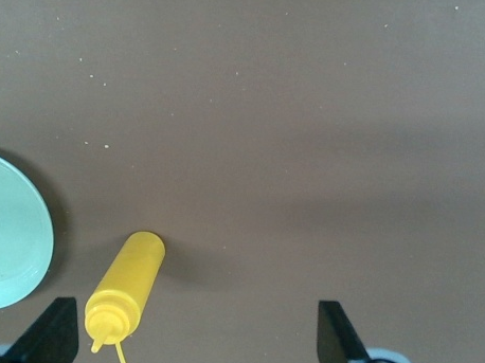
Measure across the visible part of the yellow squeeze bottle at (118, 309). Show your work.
Physical span ≈ 4.8 cm
Opposite edges: (86, 304), (141, 313)
Span in pixels = √((141 - 86)² + (313 - 304)²) = 56 px
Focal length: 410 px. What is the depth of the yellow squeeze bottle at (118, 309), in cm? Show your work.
Depth = focal length · physical span / span in pixels = 410 · 4.8 / 56 = 35.1 cm
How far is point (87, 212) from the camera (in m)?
0.47
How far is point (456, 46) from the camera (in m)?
0.42
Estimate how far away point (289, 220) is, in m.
0.47
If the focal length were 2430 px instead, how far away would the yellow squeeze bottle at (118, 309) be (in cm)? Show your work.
Depth = focal length · physical span / span in pixels = 2430 · 4.8 / 56 = 208.3 cm
